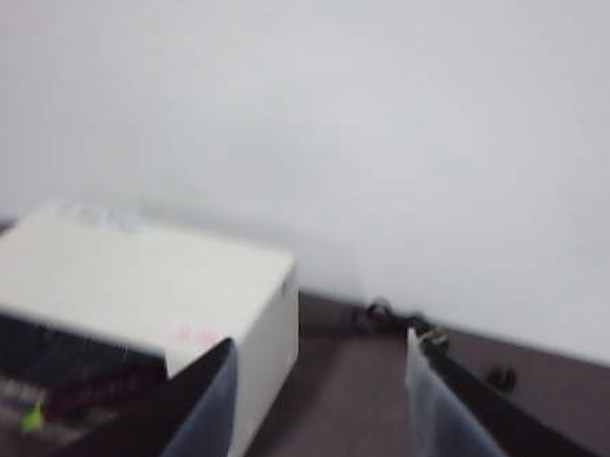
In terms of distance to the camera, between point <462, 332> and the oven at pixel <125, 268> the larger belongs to point <462, 332>.
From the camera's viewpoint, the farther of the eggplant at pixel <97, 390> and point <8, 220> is point <8, 220>.
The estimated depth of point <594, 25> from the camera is 26.0 in.
